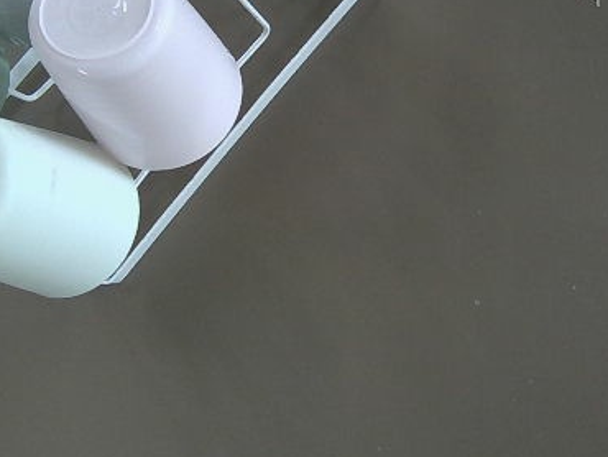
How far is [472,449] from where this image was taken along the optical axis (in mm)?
409

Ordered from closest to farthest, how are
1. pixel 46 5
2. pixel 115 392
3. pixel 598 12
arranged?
pixel 46 5 → pixel 598 12 → pixel 115 392

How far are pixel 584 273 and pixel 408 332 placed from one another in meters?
0.099

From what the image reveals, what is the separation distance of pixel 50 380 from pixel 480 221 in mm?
261

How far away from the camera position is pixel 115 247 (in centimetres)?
34.9

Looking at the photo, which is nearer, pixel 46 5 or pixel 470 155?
pixel 46 5

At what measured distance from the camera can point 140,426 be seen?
44.2 cm

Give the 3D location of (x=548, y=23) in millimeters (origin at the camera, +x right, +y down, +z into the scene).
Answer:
(135, -113, 410)

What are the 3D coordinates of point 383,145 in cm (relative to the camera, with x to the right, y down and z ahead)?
(4.5, -4.6, 42.4)

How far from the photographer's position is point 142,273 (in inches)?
17.57

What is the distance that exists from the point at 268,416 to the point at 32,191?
19.4 centimetres

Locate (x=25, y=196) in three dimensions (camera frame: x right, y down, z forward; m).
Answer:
(-0.106, -0.012, 0.297)

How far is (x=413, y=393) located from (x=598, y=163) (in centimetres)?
15.9

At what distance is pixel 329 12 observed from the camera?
0.431m

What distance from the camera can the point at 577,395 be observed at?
1.313 ft

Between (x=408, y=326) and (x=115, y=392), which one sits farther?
(x=115, y=392)

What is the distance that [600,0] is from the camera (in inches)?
15.94

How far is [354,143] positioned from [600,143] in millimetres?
134

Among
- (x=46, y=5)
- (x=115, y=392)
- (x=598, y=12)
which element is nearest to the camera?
(x=46, y=5)

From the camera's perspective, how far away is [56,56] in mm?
284

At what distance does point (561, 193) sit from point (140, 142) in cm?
22.3

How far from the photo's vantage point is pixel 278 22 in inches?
17.16

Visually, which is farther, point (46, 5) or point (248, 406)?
point (248, 406)
